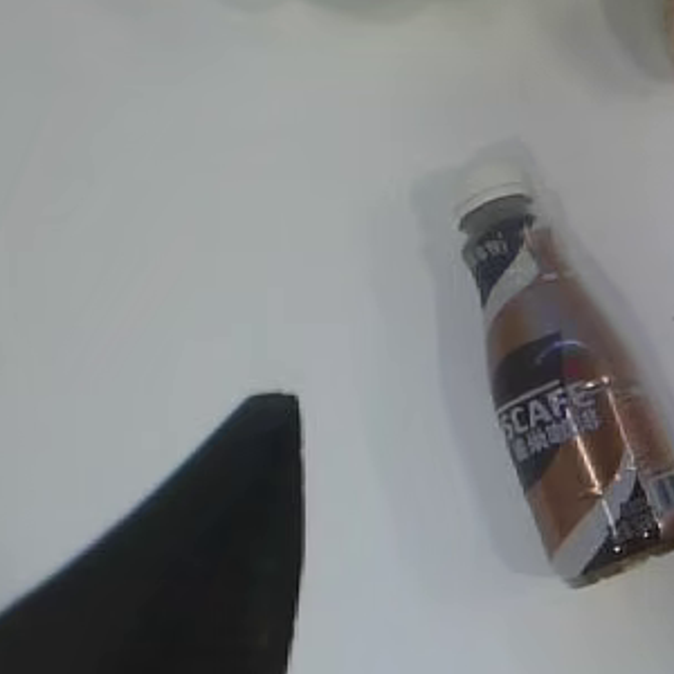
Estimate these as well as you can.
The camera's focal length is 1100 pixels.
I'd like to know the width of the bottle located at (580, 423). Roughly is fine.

5 cm

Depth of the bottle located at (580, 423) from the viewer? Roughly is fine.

40 cm

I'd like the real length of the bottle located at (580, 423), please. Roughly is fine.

16 cm

